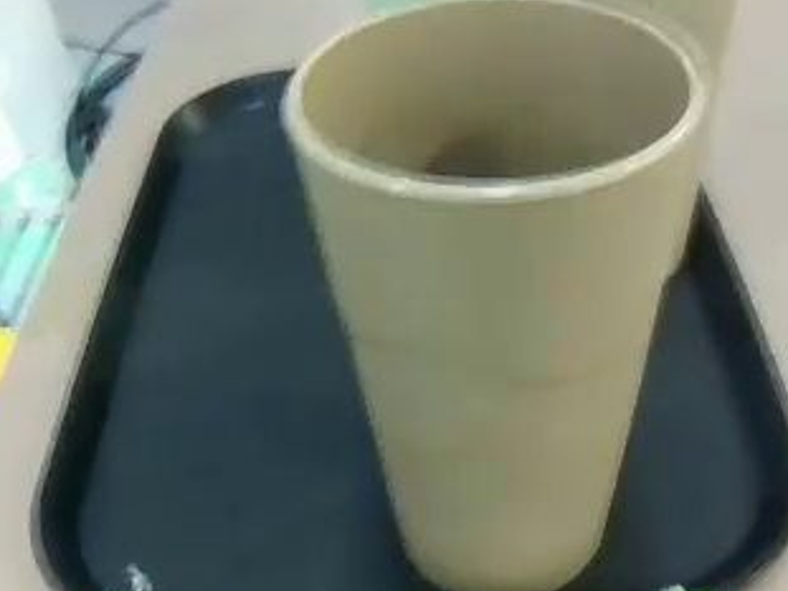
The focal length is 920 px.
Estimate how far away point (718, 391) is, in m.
0.320
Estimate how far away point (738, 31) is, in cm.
51.6
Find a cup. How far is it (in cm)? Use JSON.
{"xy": [495, 138], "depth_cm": 23.2}
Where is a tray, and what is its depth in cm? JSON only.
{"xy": [214, 465], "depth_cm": 32.4}
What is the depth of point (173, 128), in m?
0.470
